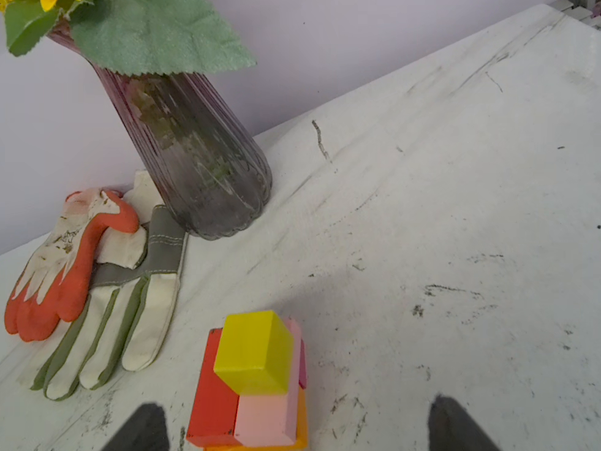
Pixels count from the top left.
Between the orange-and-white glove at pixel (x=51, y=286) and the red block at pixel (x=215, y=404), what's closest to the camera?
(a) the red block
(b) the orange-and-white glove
(a)
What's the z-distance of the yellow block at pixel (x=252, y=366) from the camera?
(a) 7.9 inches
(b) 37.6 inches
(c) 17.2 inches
(a)
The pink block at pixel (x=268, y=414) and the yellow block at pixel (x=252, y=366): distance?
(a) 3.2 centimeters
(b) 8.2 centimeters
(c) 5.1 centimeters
(a)
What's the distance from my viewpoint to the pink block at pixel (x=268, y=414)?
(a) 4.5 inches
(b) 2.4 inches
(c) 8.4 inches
(c)
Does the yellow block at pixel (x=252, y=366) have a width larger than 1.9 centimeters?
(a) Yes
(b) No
(a)
